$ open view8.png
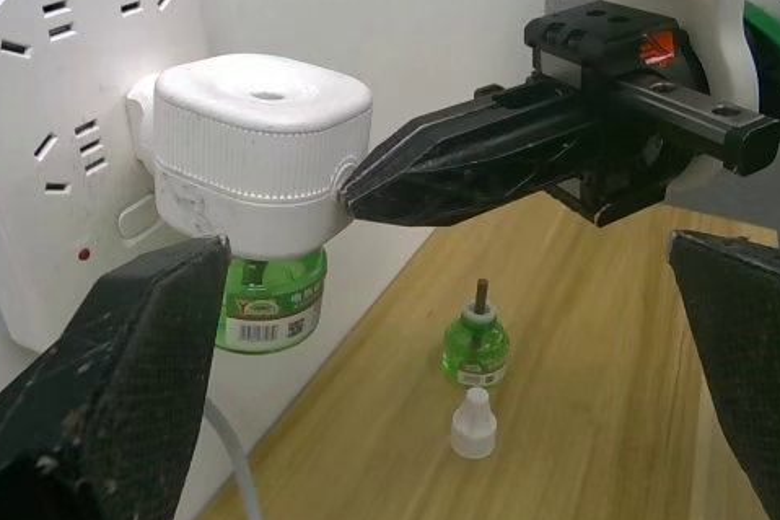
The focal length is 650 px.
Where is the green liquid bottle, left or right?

Left

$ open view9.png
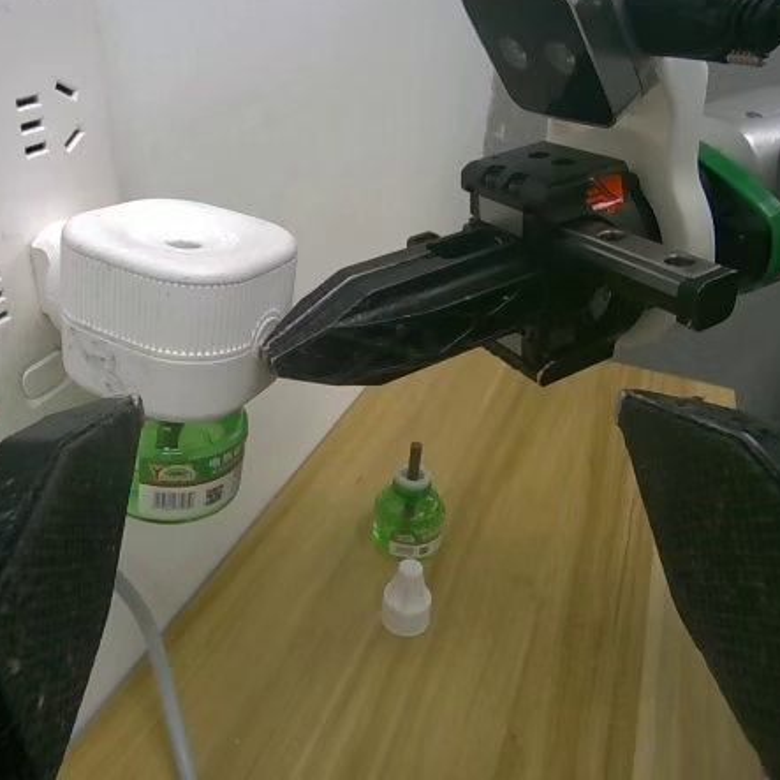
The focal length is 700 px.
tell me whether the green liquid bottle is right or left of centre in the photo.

Left

